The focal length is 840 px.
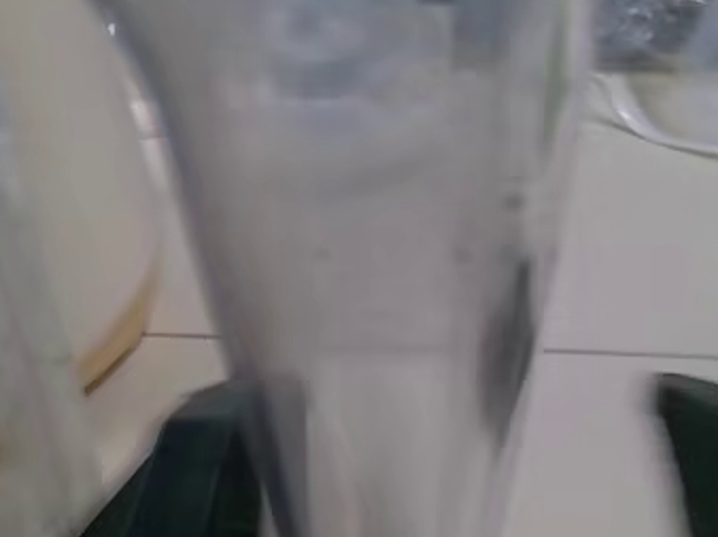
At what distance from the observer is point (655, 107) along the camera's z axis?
41.2 centimetres

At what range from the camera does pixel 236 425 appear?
0.077 metres

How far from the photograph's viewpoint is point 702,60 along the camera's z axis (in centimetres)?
43.6

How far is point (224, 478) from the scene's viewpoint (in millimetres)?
71

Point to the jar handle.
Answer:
(391, 474)
